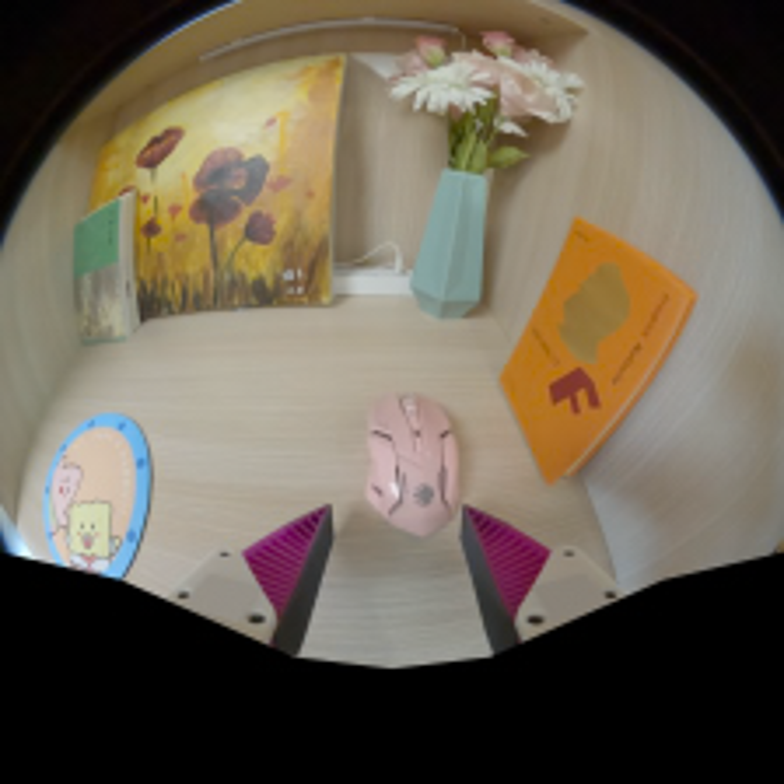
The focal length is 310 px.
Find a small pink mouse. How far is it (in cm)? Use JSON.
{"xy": [411, 477], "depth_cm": 19.1}
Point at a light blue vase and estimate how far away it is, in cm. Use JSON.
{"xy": [449, 264], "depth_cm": 33.2}
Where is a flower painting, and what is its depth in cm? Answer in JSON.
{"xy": [232, 176], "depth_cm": 28.1}
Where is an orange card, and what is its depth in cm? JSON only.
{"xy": [607, 313], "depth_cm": 16.7}
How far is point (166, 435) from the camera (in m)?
0.228
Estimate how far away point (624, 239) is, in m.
0.166
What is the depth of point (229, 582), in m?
0.075
